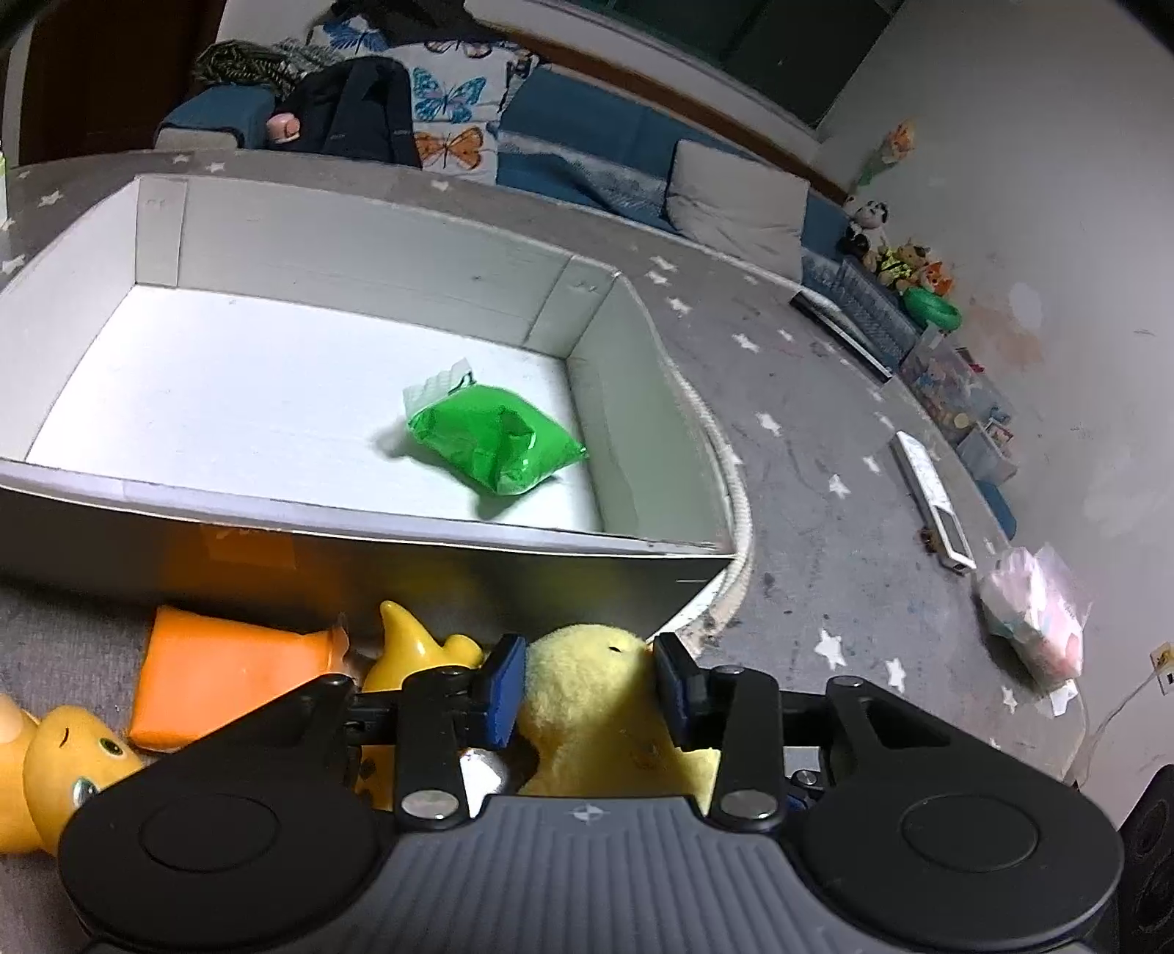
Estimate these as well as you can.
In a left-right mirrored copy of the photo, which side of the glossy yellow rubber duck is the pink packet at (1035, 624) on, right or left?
left
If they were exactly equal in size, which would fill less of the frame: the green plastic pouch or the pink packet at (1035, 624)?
the pink packet
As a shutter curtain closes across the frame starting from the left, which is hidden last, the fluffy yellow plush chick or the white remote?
the white remote
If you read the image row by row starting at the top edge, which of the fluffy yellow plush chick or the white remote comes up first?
the white remote
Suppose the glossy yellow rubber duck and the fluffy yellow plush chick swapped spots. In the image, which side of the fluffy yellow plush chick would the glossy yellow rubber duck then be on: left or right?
right
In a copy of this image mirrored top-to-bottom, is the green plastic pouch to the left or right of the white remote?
left
